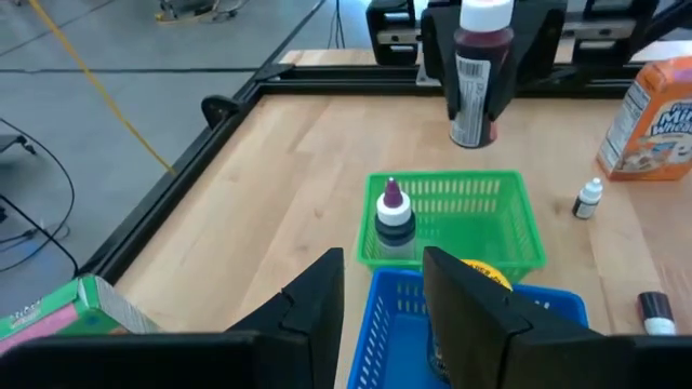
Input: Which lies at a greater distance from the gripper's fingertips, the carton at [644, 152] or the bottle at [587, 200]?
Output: The carton
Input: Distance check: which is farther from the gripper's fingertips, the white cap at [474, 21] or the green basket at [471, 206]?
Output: The green basket
